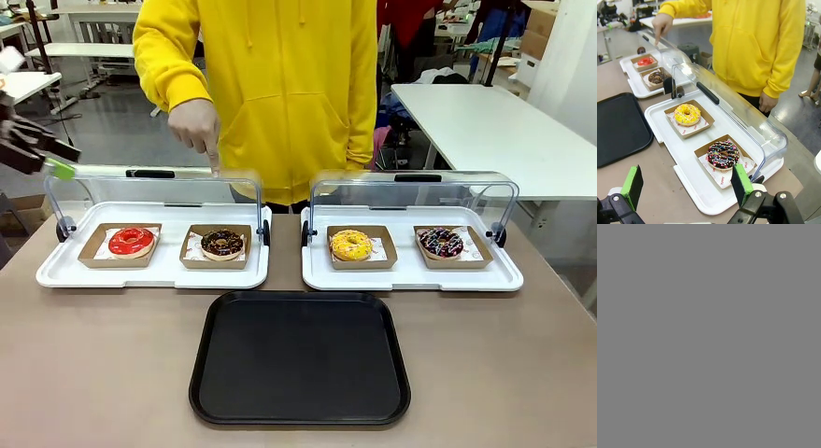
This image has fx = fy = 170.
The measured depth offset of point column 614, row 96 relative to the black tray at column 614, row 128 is 12.8 cm.
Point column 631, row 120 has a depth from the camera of 59.5 cm.
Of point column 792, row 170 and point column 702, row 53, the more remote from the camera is point column 702, row 53.
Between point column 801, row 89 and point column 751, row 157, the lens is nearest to point column 751, row 157.
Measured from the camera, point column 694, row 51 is 231.4 cm away.
